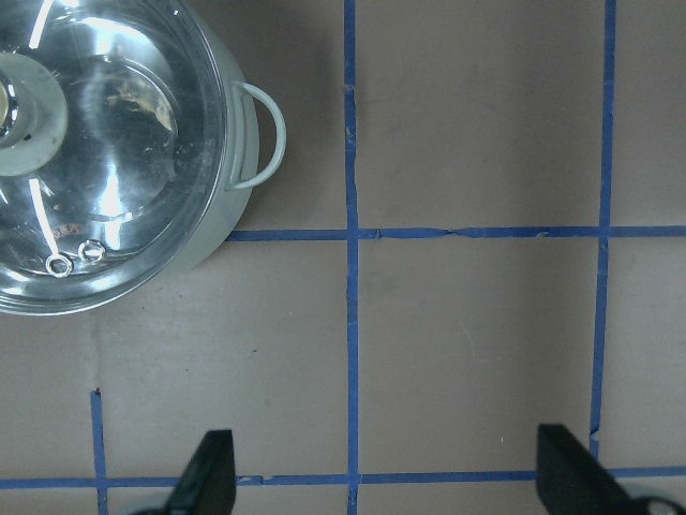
[request] the depth at the spot at pixel (359, 429)? Round it.
[reply] 48 cm
[request] Give the depth of the spot at pixel (637, 165) relative to the camera. Round it.
[reply] 46 cm
[request] Estimate, in the real 3D scene, the distance from the spot at pixel (361, 69) to the spot at pixel (652, 369). Round it.
[reply] 40 cm
[request] Compute the norm of the vector from the spot at pixel (441, 119) to the spot at pixel (585, 201). Round it.
[reply] 15 cm
[request] What depth does the camera see the spot at pixel (339, 260) at? Round it.
[reply] 46 cm
